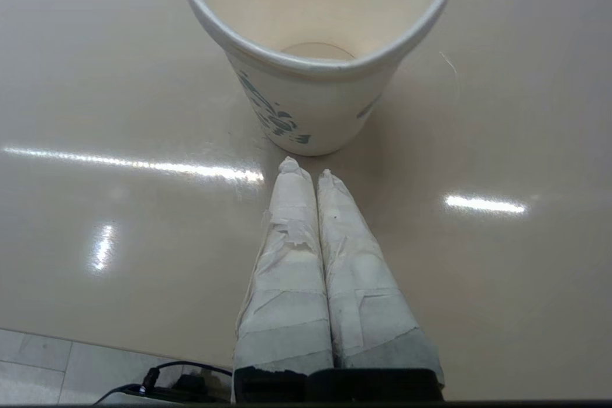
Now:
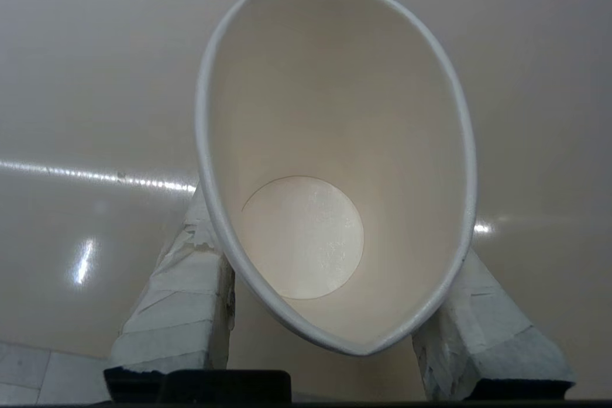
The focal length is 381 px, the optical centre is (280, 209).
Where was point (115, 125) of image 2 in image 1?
[125, 103]
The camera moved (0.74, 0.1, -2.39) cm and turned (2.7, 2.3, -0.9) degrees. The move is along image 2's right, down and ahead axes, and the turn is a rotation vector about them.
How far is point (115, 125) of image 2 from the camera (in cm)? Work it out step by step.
Same point in image 1: (125, 103)
Lens distortion: small
Corrected for the turn = (125, 103) rotated by (-2.7, -2.3, 0.9) degrees = (110, 118)
Shift in y = 118 - 125 = -7 px, too small to triangulate
Estimated depth ≈ 26.5 cm
